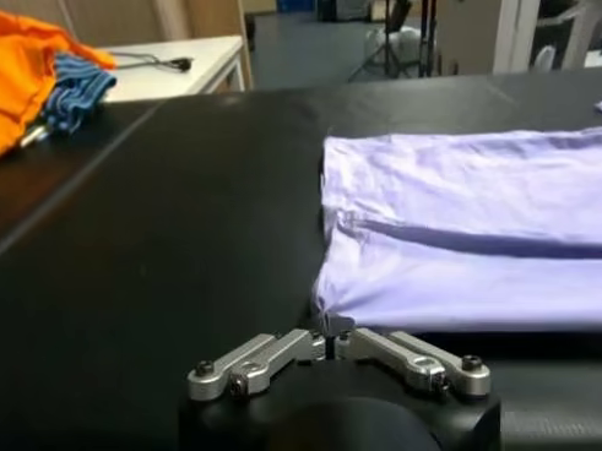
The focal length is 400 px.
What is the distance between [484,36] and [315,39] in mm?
3997

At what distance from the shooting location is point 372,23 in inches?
213.15

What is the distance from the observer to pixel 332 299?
264 millimetres

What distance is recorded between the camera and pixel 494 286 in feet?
0.82

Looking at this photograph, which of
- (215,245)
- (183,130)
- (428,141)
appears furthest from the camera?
(183,130)

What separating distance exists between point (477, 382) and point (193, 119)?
541 mm

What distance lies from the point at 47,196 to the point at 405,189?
0.38 metres

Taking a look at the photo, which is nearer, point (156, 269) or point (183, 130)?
point (156, 269)

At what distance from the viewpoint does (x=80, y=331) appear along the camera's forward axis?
0.27 m

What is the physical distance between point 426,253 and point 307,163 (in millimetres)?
197

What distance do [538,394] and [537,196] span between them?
0.19 metres

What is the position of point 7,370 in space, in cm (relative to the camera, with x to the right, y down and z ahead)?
(-17.9, 8.9, 24.7)

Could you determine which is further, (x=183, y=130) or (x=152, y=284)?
(x=183, y=130)

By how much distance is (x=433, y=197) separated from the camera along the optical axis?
0.34m

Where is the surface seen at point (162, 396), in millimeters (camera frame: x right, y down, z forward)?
(-76, 94, 222)

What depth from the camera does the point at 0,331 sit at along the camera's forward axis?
0.28m

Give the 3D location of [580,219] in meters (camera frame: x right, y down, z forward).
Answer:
(0.212, -0.004, 0.298)

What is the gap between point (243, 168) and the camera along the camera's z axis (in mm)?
449

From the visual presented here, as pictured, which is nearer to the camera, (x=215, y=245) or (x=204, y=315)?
(x=204, y=315)

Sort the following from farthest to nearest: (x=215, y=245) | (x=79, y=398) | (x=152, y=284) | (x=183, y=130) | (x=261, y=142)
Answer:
1. (x=183, y=130)
2. (x=261, y=142)
3. (x=215, y=245)
4. (x=152, y=284)
5. (x=79, y=398)

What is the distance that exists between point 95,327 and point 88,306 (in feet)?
0.08

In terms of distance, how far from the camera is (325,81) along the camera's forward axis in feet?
11.37

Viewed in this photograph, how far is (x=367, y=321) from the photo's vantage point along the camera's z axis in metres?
0.25
